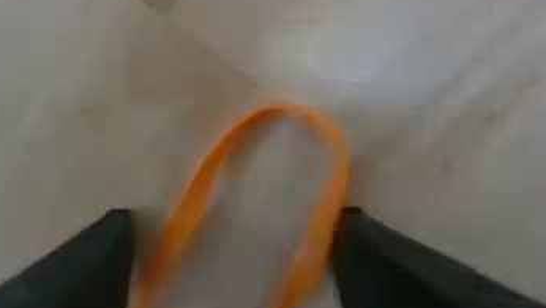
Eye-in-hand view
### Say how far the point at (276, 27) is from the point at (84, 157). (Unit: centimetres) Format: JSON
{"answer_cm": 4.1}

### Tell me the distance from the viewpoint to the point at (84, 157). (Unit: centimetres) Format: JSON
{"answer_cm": 8.8}

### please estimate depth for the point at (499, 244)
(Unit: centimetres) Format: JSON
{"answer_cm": 10.5}

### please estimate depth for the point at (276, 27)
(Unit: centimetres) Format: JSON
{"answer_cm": 8.8}

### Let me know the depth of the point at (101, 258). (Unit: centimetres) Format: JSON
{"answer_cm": 7.8}

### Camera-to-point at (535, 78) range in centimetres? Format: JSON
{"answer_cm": 9.8}

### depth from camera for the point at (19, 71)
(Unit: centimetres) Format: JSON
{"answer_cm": 8.3}

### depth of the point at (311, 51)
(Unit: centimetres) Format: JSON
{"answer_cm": 9.0}

